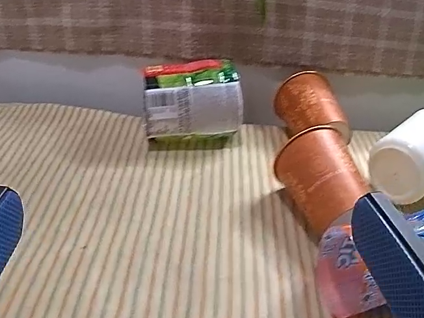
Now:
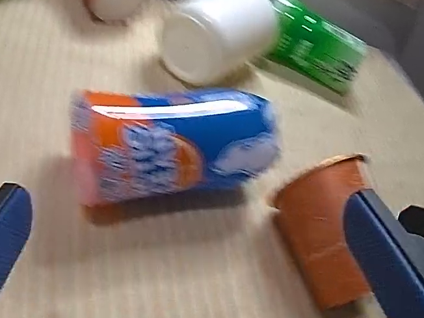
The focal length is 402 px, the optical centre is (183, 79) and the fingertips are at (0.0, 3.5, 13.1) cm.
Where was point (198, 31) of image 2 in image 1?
[404, 158]
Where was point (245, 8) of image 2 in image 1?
out of view
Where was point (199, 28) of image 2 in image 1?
[405, 155]
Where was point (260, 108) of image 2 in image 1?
out of view
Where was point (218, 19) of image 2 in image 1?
[419, 145]
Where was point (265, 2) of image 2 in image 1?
out of view
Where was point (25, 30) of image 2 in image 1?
[248, 173]
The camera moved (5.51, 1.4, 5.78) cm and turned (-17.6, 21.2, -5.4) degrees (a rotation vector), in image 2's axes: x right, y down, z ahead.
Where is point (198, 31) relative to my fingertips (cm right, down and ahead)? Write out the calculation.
In image 1: (404, 158)
Lens distortion: too large to triangulate
Depth: about 31.6 cm
Right of the camera = (x - centre x) * depth / focal length = (198 - 183) * 31.6 / 402 = 1.2 cm
Down from the camera = (y - centre y) * depth / focal length = (31 - 79) * 31.6 / 402 = -3.8 cm
From the fingertips = (right, down, depth) - fingertips = (1.2, -3.8, 31.6) - (0.0, 3.5, 13.1) = (1.2, -7.3, 18.5) cm
Between the fingers? no
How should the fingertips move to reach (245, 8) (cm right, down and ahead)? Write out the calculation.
In image 1: out of view, so can't triangulate
Depth: about 34.6 cm
Right of the camera: about 5.5 cm
Down from the camera: about -6.2 cm
From the fingertips = (right, down, depth) - fingertips = (5.5, -6.2, 34.6) - (0.0, 3.5, 13.1) = (5.5, -9.7, 21.5) cm
Between the fingers? no
